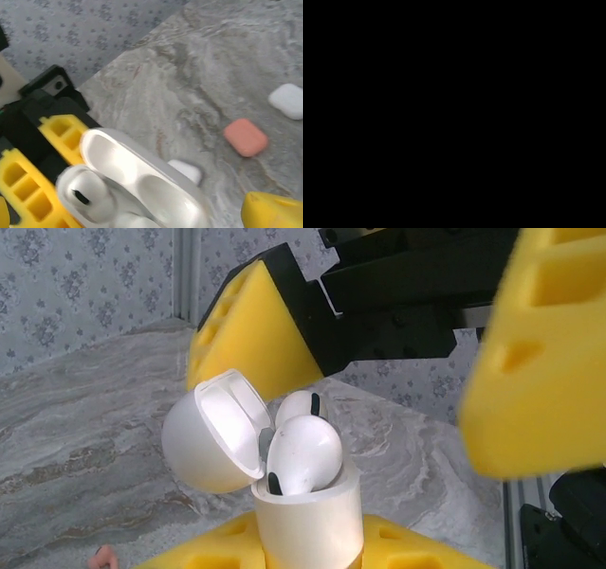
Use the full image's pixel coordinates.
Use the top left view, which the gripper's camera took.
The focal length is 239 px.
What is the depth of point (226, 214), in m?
0.323
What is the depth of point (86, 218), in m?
0.095
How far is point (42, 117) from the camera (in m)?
0.138
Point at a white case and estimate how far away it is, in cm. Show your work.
Position in the image: (292, 101)
Opposite edges: (285, 115), (300, 88)
Size in the image = √((300 − 285)² + (115 − 88)²) = 31 px
True size ≈ 4.7 cm
Distance from the camera = focal length × true size ÷ size in the image = 239 × 4.7 ÷ 31 = 36.2 cm
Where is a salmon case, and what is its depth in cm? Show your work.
Position in the image: (245, 137)
Opposite edges: (231, 123), (260, 152)
Size in the image = √((260 − 231)² + (152 − 123)²) = 41 px
True size ≈ 5.9 cm
Distance from the camera = focal length × true size ÷ size in the image = 239 × 5.9 ÷ 41 = 34.4 cm
